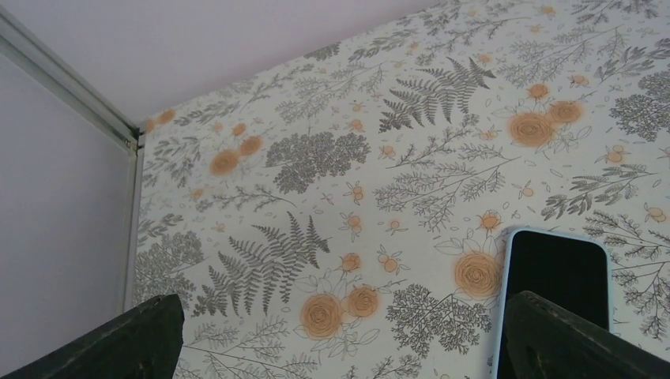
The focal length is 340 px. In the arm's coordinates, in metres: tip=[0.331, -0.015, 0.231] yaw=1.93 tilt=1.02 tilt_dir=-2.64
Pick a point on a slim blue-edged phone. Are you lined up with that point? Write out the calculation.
Slim blue-edged phone: at (557, 262)
Going straight down, the gripper lands at: (405, 373)
Error right in the image ~ 0.134 m
Error up in the image ~ 0.078 m
Image right, in the arm's axes = (cos(yaw), sin(yaw)) = (cos(1.93), sin(1.93)) = (-0.352, 0.936)
Image up, in the arm's axes = (-sin(yaw), cos(yaw)) = (-0.936, -0.352)
Move = error right * image right + error up * image up = 0.134 * (-0.352, 0.936) + 0.078 * (-0.936, -0.352) = (-0.120, 0.098) m
New position = tip + move = (0.331, -0.015) + (-0.120, 0.098) = (0.211, 0.083) m
Length of the move = sqrt((-0.120)**2 + 0.098**2) = 0.155 m
Lined up (within 0.02 m)? 0.155 >= 0.02, so no
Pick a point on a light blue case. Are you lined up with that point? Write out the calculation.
Light blue case: at (524, 229)
Going straight down, the gripper lands at: (405, 373)
Error right in the image ~ 0.117 m
Error up in the image ~ 0.110 m
Image right, in the arm's axes = (cos(yaw), sin(yaw)) = (cos(1.93), sin(1.93)) = (-0.352, 0.936)
Image up, in the arm's axes = (-sin(yaw), cos(yaw)) = (-0.936, -0.352)
Move = error right * image right + error up * image up = 0.117 * (-0.352, 0.936) + 0.110 * (-0.936, -0.352) = (-0.144, 0.071) m
New position = tip + move = (0.331, -0.015) + (-0.144, 0.071) = (0.187, 0.056) m
Length of the move = sqrt((-0.144)**2 + 0.071**2) = 0.161 m
Lined up (within 0.02 m)? 0.161 >= 0.02, so no
